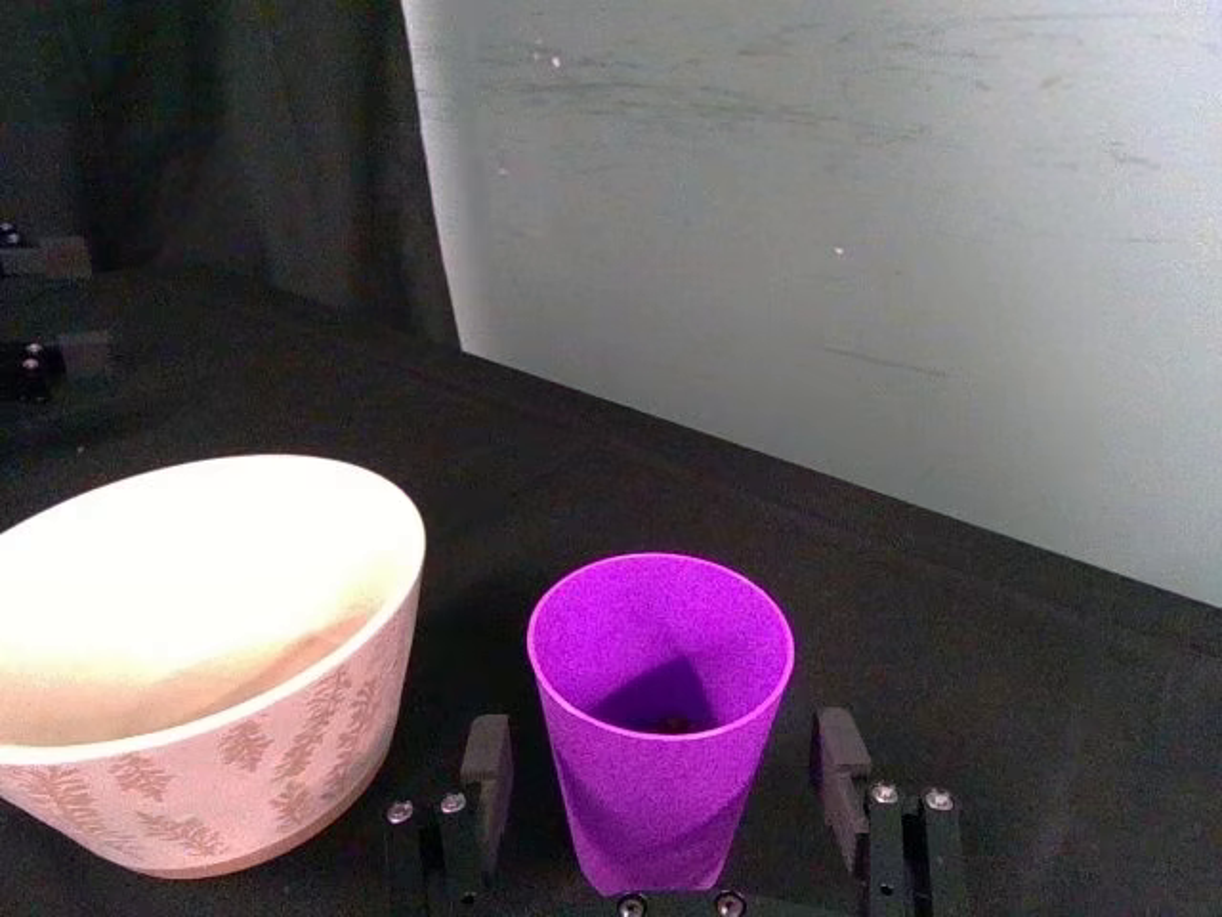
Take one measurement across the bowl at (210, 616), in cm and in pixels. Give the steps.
Actual size ≈ 13.1 cm
Edges: (212, 459), (212, 874)
Size in pixels = 874 − 459 = 415 px
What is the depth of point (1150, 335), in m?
0.54
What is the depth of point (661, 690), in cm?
22.3
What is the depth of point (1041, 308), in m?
0.58
